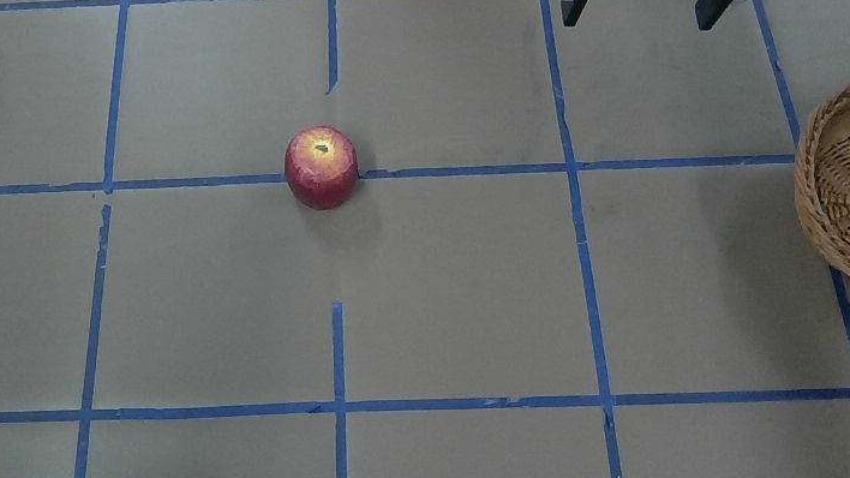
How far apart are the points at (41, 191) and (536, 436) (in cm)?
55.9
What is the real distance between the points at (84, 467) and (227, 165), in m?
0.330
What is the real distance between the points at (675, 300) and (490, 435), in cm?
22.4
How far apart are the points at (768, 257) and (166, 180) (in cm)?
61.6
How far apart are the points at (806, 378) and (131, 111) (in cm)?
72.5
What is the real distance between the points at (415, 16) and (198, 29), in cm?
25.1
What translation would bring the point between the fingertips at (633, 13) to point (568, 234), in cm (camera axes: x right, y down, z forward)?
3.6, 16.5, 26.9
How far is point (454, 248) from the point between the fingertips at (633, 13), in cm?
33.2
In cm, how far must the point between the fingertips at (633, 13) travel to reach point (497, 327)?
34.7
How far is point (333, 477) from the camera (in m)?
0.761
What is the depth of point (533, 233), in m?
0.843
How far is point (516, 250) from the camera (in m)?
0.837
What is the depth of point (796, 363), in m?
0.777
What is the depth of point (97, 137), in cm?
91.6
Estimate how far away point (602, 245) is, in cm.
83.4
